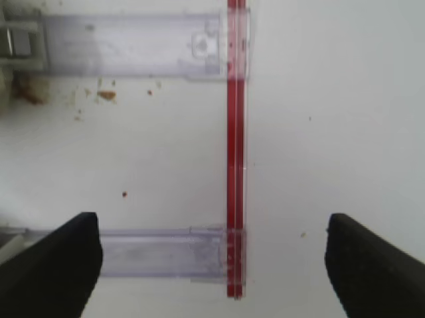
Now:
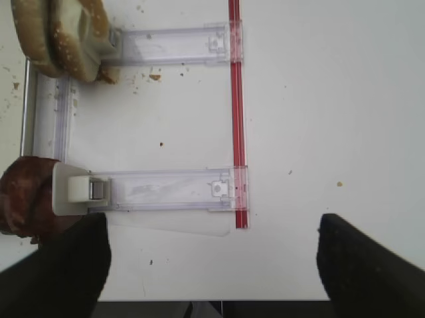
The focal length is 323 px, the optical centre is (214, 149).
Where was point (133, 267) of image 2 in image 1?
out of view
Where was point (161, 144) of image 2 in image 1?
[124, 193]
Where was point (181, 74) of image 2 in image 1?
[148, 92]
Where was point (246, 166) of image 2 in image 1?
[244, 230]
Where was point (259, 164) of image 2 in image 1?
[262, 226]
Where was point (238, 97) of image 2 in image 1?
[238, 130]
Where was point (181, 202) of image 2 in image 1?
[157, 270]
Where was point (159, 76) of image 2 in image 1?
[113, 94]
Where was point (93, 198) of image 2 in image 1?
hidden
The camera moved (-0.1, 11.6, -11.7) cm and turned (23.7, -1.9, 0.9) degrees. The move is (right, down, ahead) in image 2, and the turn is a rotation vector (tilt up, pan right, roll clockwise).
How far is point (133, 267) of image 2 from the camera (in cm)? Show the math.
Same point in image 1: out of view, so can't triangulate
Depth by eye ≈ 27.7 cm
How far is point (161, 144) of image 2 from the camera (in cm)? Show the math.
Same point in image 1: (124, 193)
Lens distortion: small
Corrected for the turn = (124, 193) rotated by (-23.7, 1.9, -0.9) degrees = (124, 347)
Disparity in y = 347 - 144 = 203 px
Pixels from centre = 347 - 149 = 198 px
Depth = (focal length * move down - pixels from centre * move ahead) / disparity = (323 * 11.6 - 198 * (-11.7)) / 203 = (3746.8 - (-2316.6)) / 203 = 6063.4 / 203 = 29.9 cm
